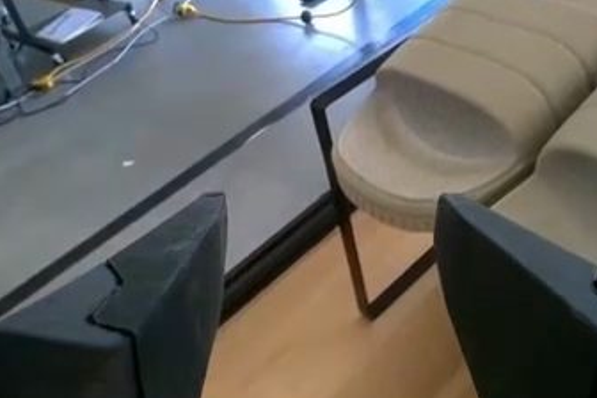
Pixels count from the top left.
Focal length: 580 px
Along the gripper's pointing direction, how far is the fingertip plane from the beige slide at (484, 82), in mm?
148 millimetres
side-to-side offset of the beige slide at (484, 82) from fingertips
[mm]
Right: 78 millimetres
